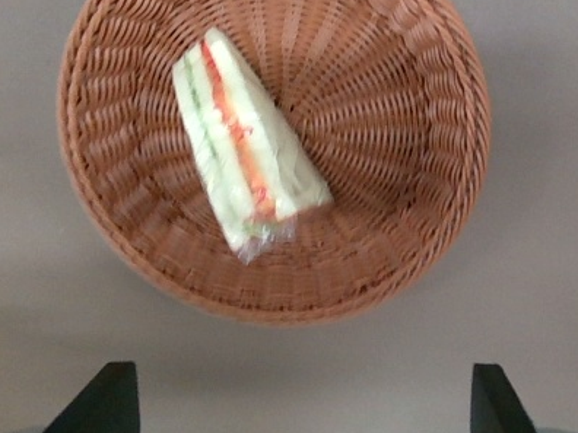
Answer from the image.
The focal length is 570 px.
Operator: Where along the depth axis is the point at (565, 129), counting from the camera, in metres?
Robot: roughly 0.412 metres
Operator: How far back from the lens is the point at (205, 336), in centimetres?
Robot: roughly 52.5 centimetres
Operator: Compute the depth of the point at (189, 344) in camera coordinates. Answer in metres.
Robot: roughly 0.531 metres
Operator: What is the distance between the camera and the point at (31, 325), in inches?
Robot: roughly 21.2 inches
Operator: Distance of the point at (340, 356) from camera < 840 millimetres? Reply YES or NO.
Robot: YES
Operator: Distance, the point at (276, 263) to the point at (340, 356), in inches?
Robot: roughly 4.7 inches
